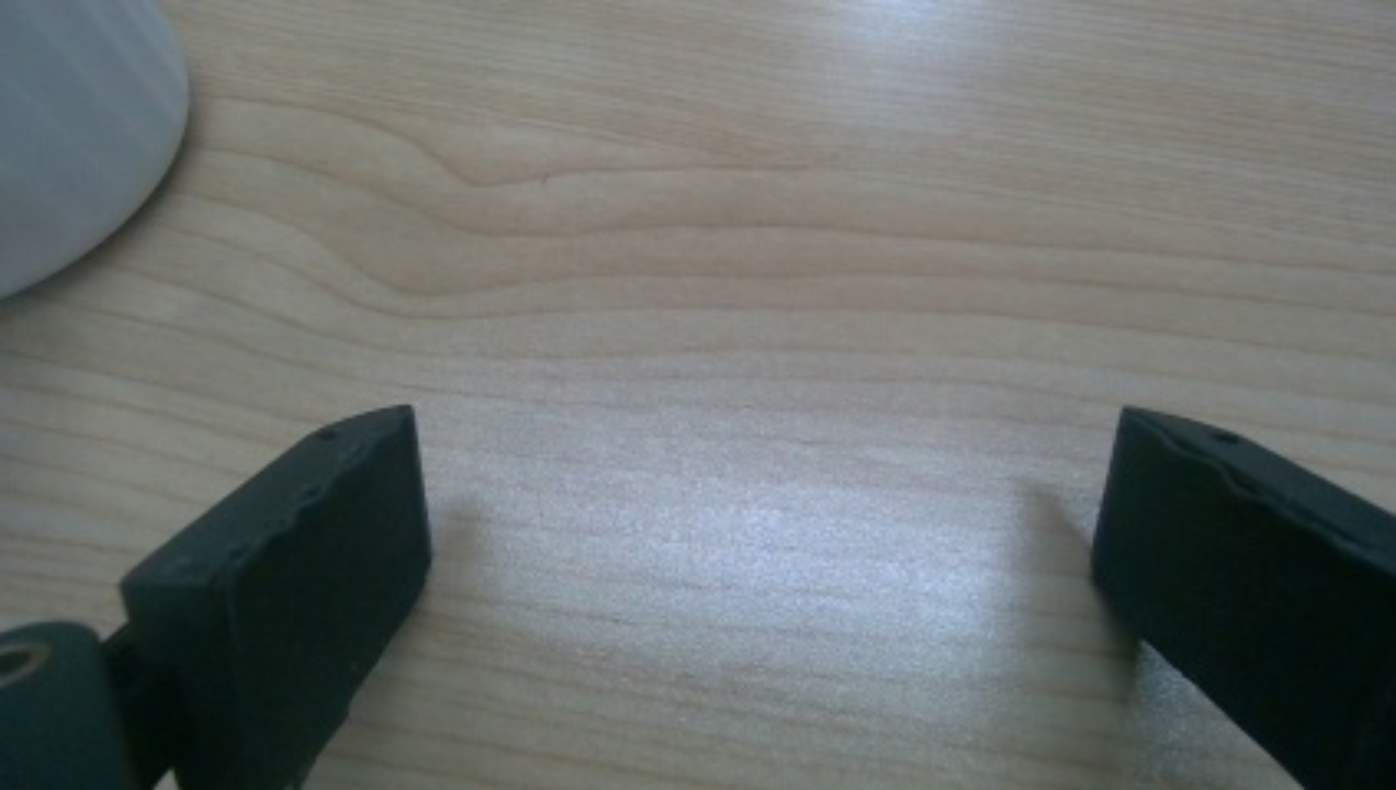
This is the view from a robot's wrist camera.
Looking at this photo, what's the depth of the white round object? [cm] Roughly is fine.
11 cm
